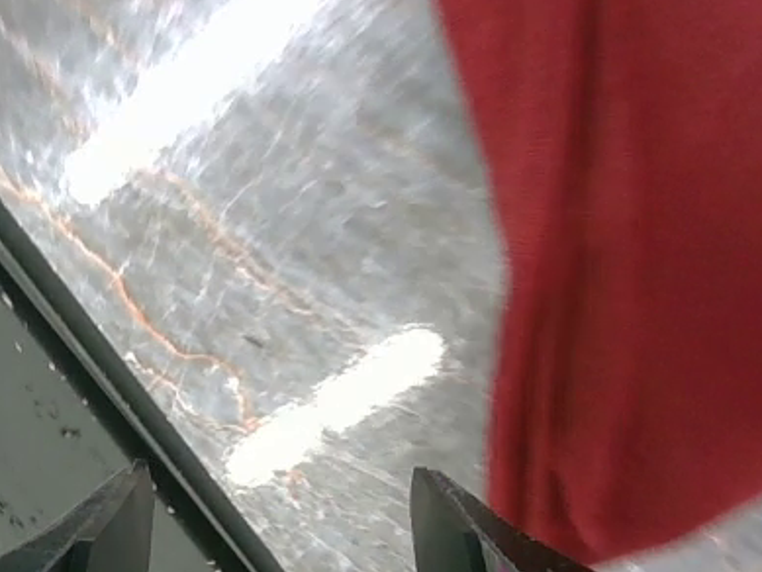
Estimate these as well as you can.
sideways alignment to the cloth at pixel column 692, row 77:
Right: 12 cm.
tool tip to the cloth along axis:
12 cm.
